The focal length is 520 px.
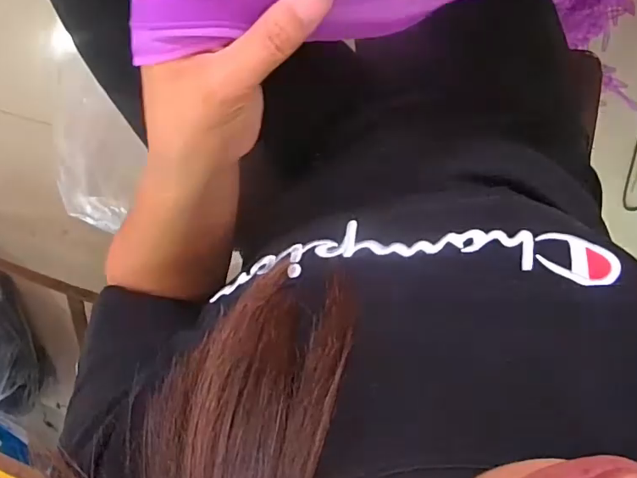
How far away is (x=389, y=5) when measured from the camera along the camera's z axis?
22.1 cm

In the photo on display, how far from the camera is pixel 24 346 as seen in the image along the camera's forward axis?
59.04 inches

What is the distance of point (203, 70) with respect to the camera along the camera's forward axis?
20.3 cm

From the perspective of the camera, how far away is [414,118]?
0.401m

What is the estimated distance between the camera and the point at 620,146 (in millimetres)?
1021

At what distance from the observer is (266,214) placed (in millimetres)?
356
